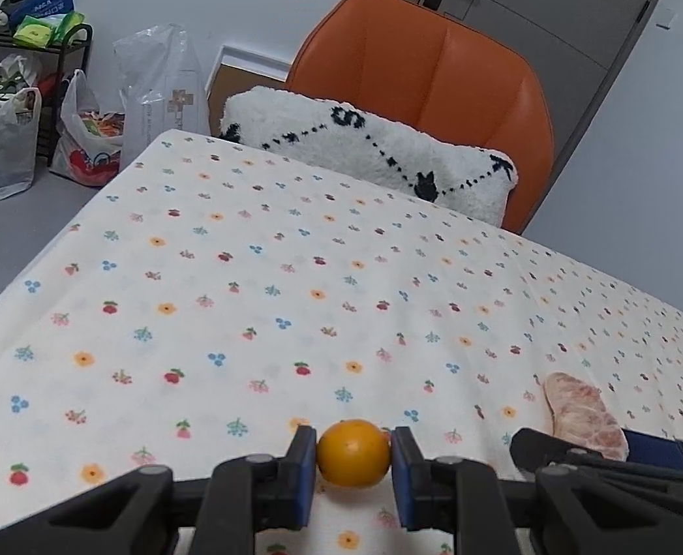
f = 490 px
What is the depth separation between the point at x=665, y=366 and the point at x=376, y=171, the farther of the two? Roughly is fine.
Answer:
by 0.31 m
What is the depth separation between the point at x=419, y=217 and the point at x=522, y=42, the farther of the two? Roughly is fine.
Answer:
by 1.16 m
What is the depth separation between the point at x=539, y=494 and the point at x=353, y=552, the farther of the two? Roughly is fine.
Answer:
by 0.05 m
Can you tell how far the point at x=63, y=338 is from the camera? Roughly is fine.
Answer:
Approximately 0.17 m.
